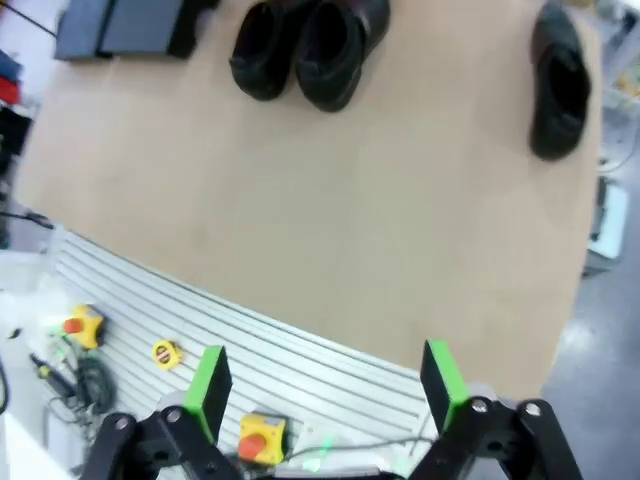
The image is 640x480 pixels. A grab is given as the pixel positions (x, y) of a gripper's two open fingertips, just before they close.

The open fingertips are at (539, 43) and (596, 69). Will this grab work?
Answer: No

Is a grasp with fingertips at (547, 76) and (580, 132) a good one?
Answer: No

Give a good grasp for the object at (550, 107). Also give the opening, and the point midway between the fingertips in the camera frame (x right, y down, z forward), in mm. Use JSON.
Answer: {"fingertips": [[529, 92], [592, 110]], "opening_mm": 90, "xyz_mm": [298, -179, 353]}

